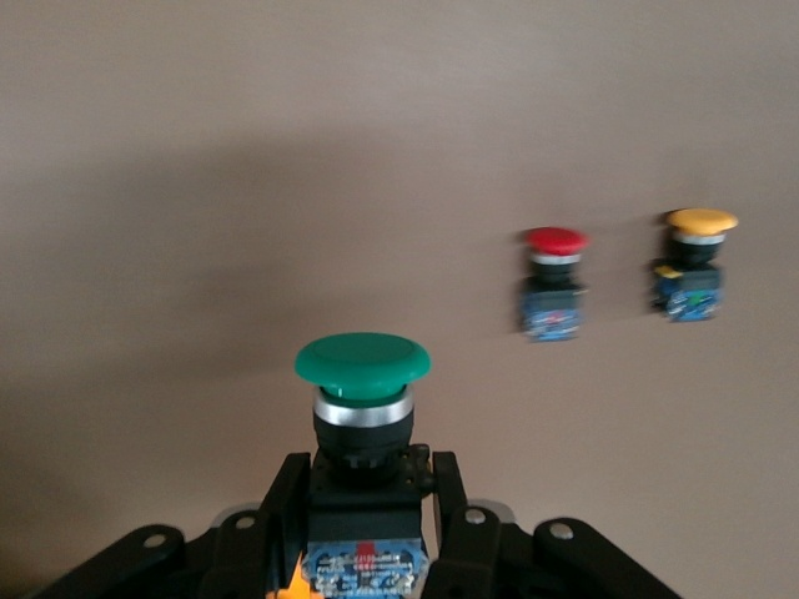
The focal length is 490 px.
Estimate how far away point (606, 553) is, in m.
0.100
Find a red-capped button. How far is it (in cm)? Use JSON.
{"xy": [547, 240], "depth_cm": 32.7}
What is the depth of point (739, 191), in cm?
34.6
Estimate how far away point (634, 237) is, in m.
0.353
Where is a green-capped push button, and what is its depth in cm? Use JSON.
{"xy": [362, 368], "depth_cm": 13.0}
